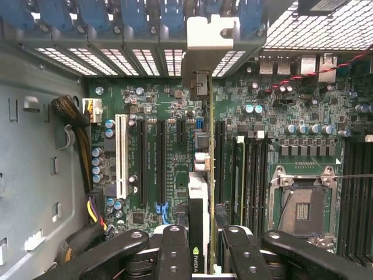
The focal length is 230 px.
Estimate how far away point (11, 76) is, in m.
0.137
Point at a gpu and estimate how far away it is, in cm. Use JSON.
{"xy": [199, 199], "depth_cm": 12.7}
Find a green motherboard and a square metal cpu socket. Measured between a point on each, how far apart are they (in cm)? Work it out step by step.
Green motherboard: pixel (158, 105), depth ~ 24.1 cm
Square metal cpu socket: pixel (301, 210), depth ~ 25.4 cm
Gap across the image ~ 19.6 cm
Depth gap = 25.4 - 24.1 = 1.3 cm
Total distance = sqrt(gap across the image**2 + depth gap**2) = sqrt(19.6**2 + 1.3**2) = 19.6 cm
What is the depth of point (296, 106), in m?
0.245
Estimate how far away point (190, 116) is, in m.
0.243
